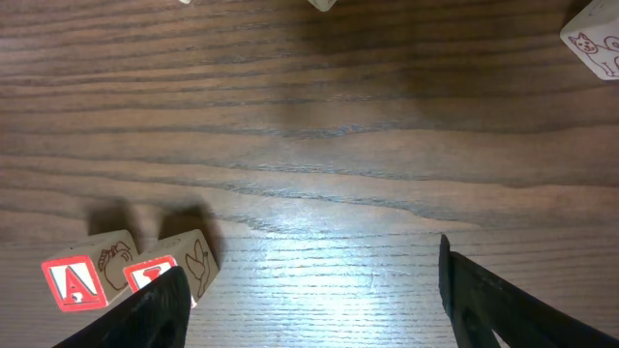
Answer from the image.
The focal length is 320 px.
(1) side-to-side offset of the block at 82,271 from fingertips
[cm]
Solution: 11.3 centimetres to the left.
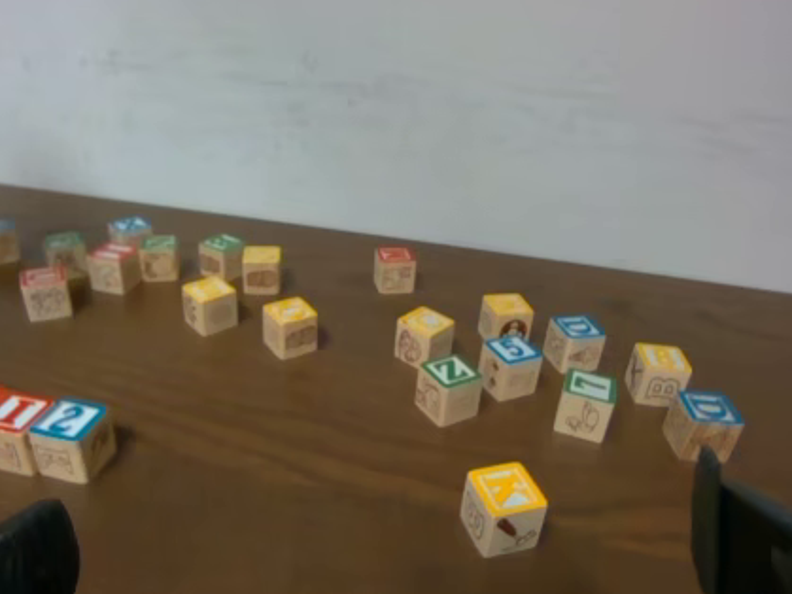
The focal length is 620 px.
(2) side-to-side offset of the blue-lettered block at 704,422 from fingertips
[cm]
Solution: 19.1 centimetres to the right.
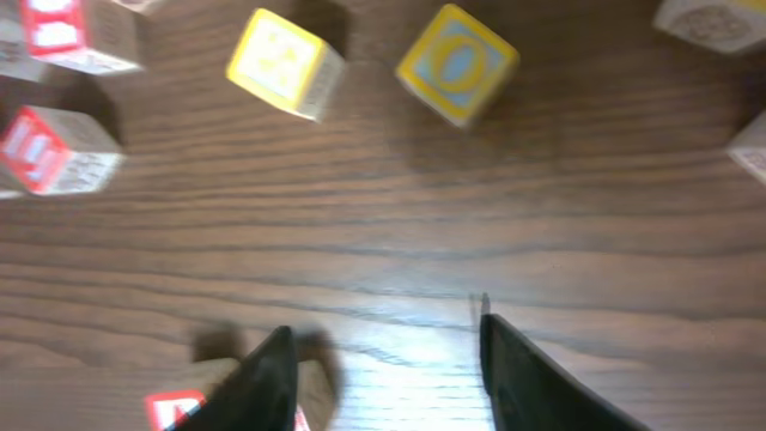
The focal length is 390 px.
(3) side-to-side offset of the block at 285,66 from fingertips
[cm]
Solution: 3.6 centimetres to the left.
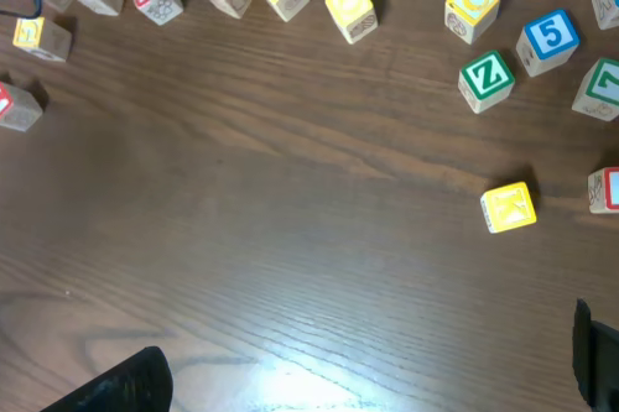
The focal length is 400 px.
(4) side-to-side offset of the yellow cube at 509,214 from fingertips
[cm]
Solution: 10.6 centimetres to the right.
